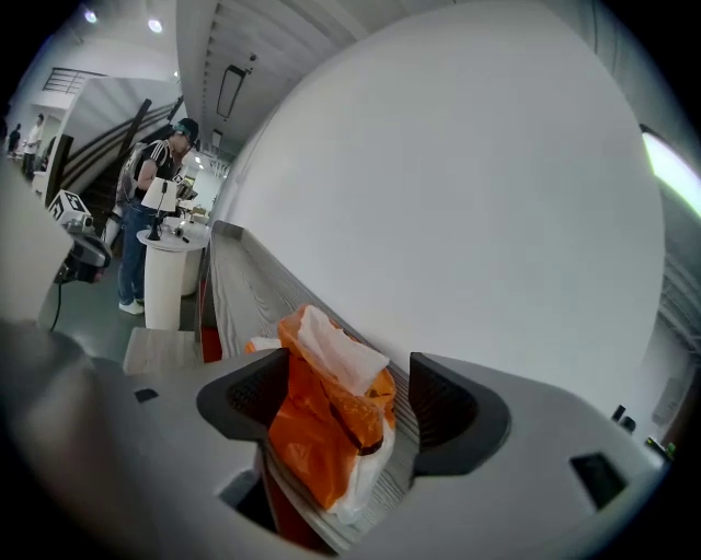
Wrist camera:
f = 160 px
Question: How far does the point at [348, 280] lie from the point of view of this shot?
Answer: 22.2 cm

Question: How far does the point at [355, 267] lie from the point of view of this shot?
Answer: 21.9 cm

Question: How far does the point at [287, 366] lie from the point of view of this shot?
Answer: 8.8 cm

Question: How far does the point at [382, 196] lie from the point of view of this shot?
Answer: 20.7 cm

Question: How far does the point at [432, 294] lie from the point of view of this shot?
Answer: 15.2 cm

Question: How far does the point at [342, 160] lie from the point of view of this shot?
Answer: 27.9 cm

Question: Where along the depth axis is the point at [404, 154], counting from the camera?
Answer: 19.3 cm

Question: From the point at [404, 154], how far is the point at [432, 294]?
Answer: 19.2 cm

